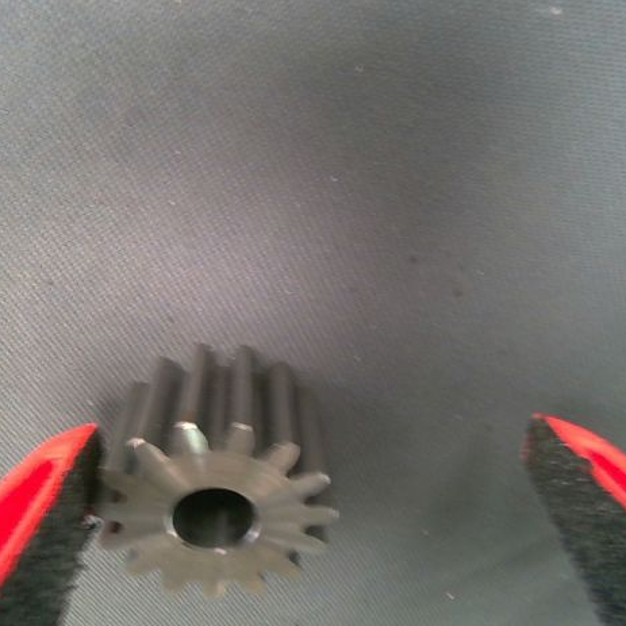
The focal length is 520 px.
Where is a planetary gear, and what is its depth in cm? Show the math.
Location: (218, 509)
Edge pixels: (212, 594), (226, 367)
Span in the image = √((226 - 212)² + (594 - 367)²) = 227 px
Actual span ≈ 3.9 cm
Distance = focal length · actual span / span in the image = 520 · 3.9 / 227 = 8.9 cm
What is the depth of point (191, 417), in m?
0.077
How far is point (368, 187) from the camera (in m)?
0.089
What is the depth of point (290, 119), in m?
0.083
